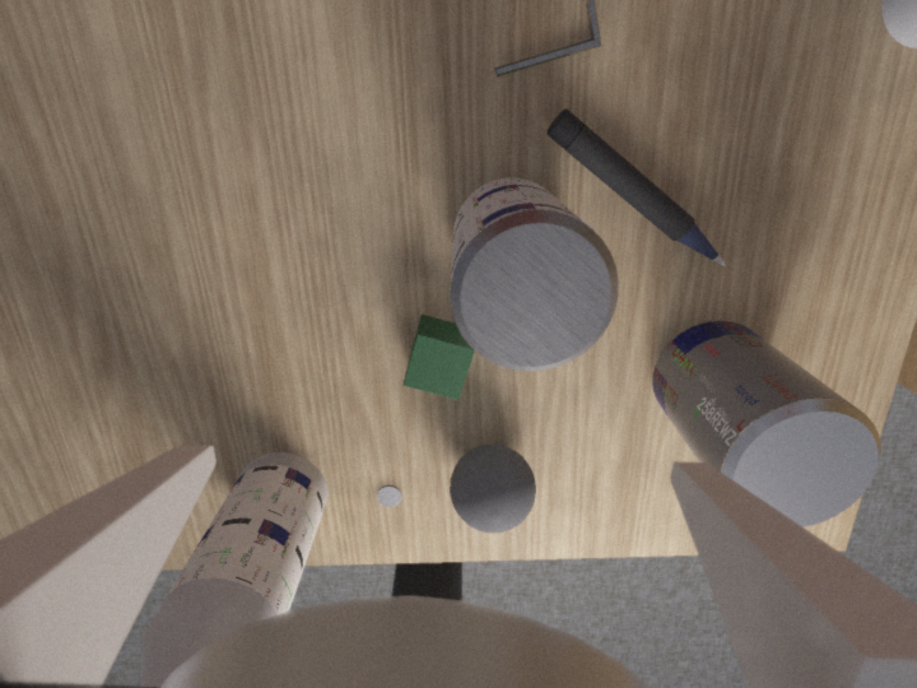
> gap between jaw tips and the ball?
Roughly 215 mm.
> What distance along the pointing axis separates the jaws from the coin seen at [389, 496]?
Roughly 214 mm.
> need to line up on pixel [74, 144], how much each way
Left: 215 mm and up: 60 mm.
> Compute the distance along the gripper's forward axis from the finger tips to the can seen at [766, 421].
Roughly 112 mm.
